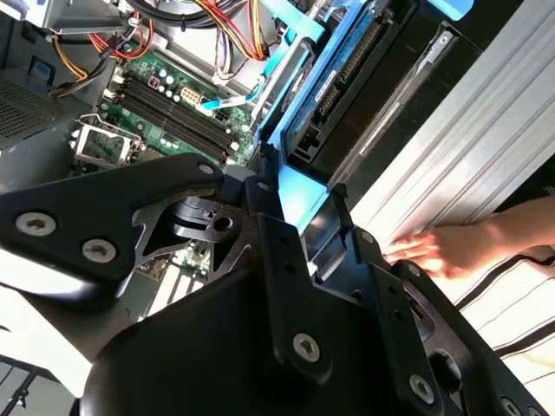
<question>How far from the camera would you say the spot at pixel (237, 83) is in cm?</question>
<answer>~38.9 cm</answer>
<question>quick q: the spot at pixel (425, 384) under 4.1 cm from the cam? (yes/no)</question>
<answer>no</answer>
<question>How far is the spot at pixel (284, 66) from where the picture was taken in cm?</question>
<answer>~24.7 cm</answer>
<question>Distance between the spot at pixel (237, 83) and the spot at pixel (284, 66) please
[cm]</question>
<answer>~15.6 cm</answer>
<question>For the spot at pixel (524, 222) and the spot at pixel (184, 67), which is farther from the camera?</question>
<answer>the spot at pixel (524, 222)</answer>
<question>Distance between the spot at pixel (425, 384) and the spot at pixel (184, 67) please
[cm]</question>
<answer>~38.4 cm</answer>
<question>The spot at pixel (197, 256) is how far from the camera in cm?</question>
<answer>~48.7 cm</answer>
<question>How far into the scene is the spot at pixel (194, 230), counting from the camera in cm?</question>
<answer>~10.9 cm</answer>
